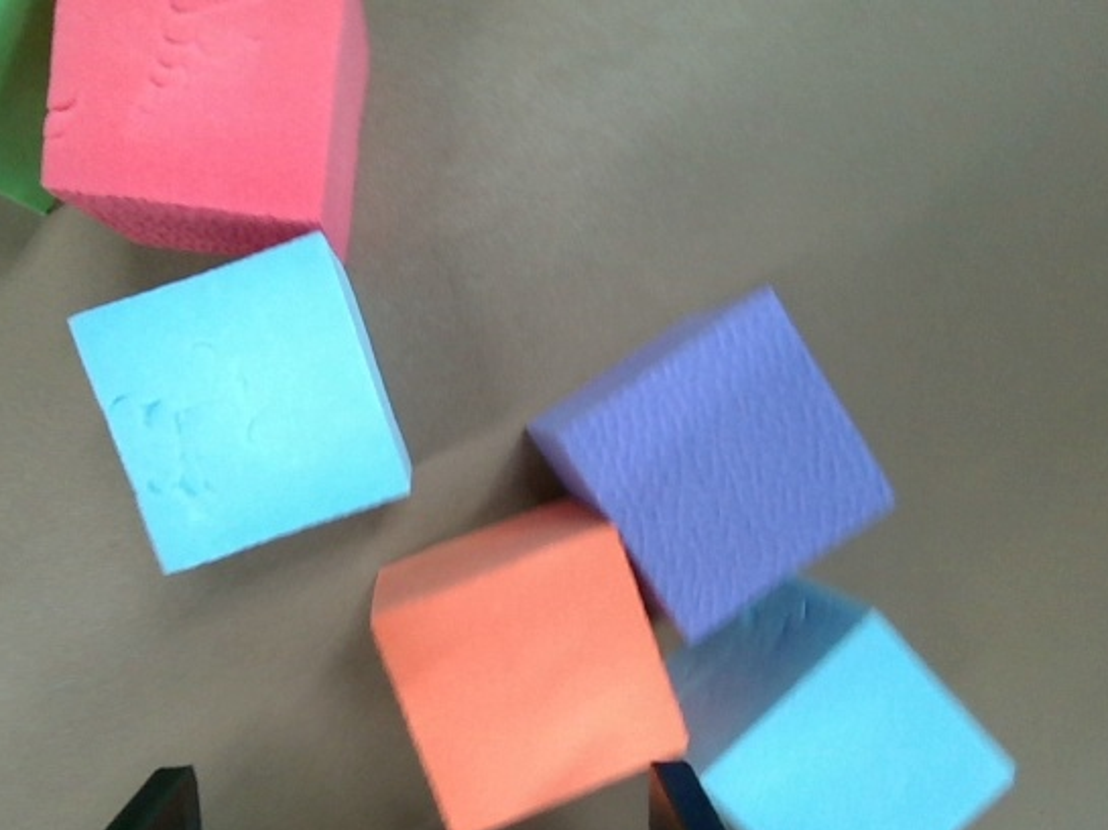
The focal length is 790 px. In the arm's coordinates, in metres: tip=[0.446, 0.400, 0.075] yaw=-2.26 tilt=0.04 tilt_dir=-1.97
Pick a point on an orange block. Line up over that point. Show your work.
Orange block: at (523, 668)
Going straight down, the gripper lands at: (426, 732)
Gap right in the picture ≈ 0.024 m
Gap up in the picture ≈ 0.015 m
Picture right, in the arm's axes = (cos(yaw), sin(yaw)) = (cos(-2.26), sin(-2.26)) = (-0.636, -0.772)
Picture up, in the arm's axes = (-sin(yaw), cos(yaw)) = (0.772, -0.636)
Move = gap right · picture right + gap up · picture up = 0.024 · (-0.636, -0.772) + 0.015 · (0.772, -0.636) = (-0.004, -0.028) m
New position = tip + move = (0.446, 0.400) + (-0.004, -0.028) = (0.442, 0.372) m
Length of the move = √((-0.004)² + (-0.028)²) = 0.028 m
Lined up already (within 0.02 m)? 0.028 ≥ 0.02, so no
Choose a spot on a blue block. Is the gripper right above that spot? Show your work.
Blue block: at (848, 743)
Going straight down, the gripper lands at: (426, 732)
Gap right in the picture ≈ 0.105 m
Gap up in the picture ≈ -0.008 m
Picture right, in the arm's axes = (cos(yaw), sin(yaw)) = (cos(-2.26), sin(-2.26)) = (-0.636, -0.772)
Picture up, in the arm's axes = (-sin(yaw), cos(yaw)) = (0.772, -0.636)
Move = gap right · picture right + gap up · picture up = 0.105 · (-0.636, -0.772) + (-0.008) · (0.772, -0.636) = (-0.073, -0.076) m
New position = tip + move = (0.446, 0.400) + (-0.073, -0.076) = (0.373, 0.324) m
Length of the move = √((-0.073)² + (-0.076)²) = 0.105 m
Lined up (within 0.02 m)? 0.105 ≥ 0.02, so no
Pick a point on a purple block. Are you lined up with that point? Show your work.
Purple block: at (712, 458)
Going straight down, the gripper lands at: (426, 732)
Gap right in the picture ≈ 0.069 m
Gap up in the picture ≈ 0.064 m
Picture right, in the arm's axes = (cos(yaw), sin(yaw)) = (cos(-2.26), sin(-2.26)) = (-0.636, -0.772)
Picture up, in the arm's axes = (-sin(yaw), cos(yaw)) = (0.772, -0.636)
Move = gap right · picture right + gap up · picture up = 0.069 · (-0.636, -0.772) + 0.064 · (0.772, -0.636) = (0.006, -0.094) m
New position = tip + move = (0.446, 0.400) + (0.006, -0.094) = (0.452, 0.306) m
Length of the move = √(0.006² + (-0.094)²) = 0.094 m
Lined up (within 0.02 m)? 0.094 ≥ 0.02, so no
